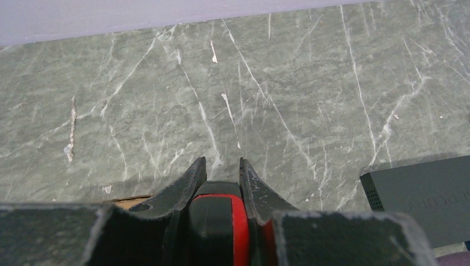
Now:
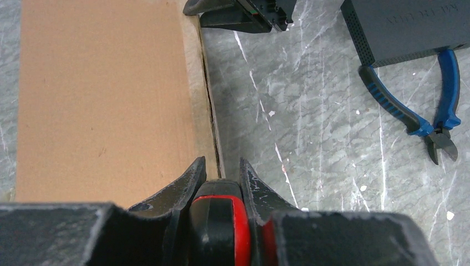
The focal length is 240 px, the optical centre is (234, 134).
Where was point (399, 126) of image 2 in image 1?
out of view
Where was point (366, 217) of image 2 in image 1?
on the gripper
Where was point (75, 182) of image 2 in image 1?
out of view
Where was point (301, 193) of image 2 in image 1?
out of view
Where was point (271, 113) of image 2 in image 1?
out of view
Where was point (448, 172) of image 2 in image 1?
out of view
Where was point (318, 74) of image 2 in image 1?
hidden
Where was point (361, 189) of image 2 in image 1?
out of view
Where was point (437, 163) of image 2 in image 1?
out of view
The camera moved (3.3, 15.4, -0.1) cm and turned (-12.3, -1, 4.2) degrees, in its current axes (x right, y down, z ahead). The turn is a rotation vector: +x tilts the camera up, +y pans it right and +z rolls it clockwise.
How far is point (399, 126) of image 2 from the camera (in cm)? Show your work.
Match in image 1: out of view, so can't triangulate
Depth by eye ≈ 30.3 cm
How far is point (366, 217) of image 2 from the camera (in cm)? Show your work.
Match in image 1: it moves with the camera, so can't triangulate
Depth by eye ≈ 3.3 cm
